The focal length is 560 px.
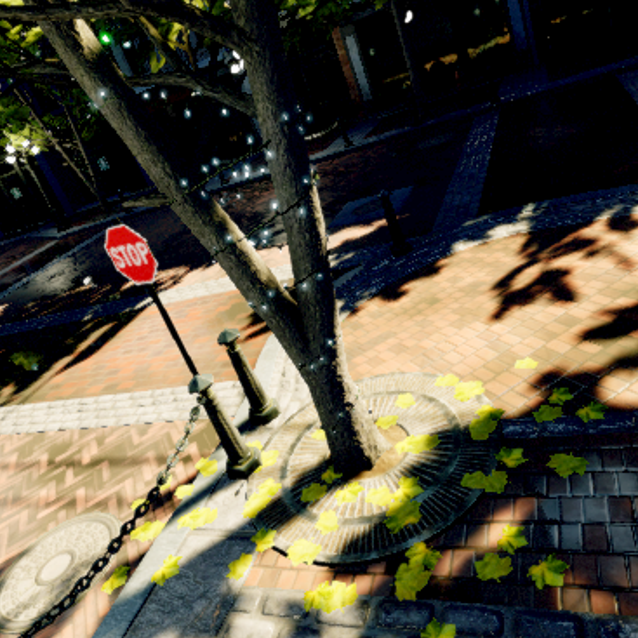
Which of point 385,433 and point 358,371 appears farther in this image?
point 358,371

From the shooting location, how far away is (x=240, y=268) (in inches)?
130

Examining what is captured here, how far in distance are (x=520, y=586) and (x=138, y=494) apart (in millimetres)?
3238

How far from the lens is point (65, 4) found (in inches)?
87.2

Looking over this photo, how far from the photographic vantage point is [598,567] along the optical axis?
9.00 ft

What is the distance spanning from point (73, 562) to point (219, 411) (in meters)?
1.66

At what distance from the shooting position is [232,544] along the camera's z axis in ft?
12.1

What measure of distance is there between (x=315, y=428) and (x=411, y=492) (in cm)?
114

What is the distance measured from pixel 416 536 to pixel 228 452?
62.9 inches

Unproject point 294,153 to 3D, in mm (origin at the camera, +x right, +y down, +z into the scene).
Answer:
(-131, -885, 2942)

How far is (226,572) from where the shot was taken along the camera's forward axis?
350 cm

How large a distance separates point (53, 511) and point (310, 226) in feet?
12.3

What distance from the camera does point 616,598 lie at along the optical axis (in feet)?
8.50

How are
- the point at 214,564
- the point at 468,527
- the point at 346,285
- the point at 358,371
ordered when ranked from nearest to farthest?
1. the point at 468,527
2. the point at 214,564
3. the point at 358,371
4. the point at 346,285

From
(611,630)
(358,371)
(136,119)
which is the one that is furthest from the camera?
(358,371)

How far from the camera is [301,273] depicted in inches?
130

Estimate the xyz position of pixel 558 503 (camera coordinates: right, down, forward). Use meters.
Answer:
(1.34, 1.02, 3.13)

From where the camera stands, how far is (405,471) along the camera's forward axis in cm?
370

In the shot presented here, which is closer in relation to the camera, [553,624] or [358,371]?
[553,624]

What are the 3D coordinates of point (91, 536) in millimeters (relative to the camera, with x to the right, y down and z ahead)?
(-1821, 1730, 4509)

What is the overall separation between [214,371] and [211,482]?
214 centimetres

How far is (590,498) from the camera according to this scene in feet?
10.1

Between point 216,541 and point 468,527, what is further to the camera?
point 216,541
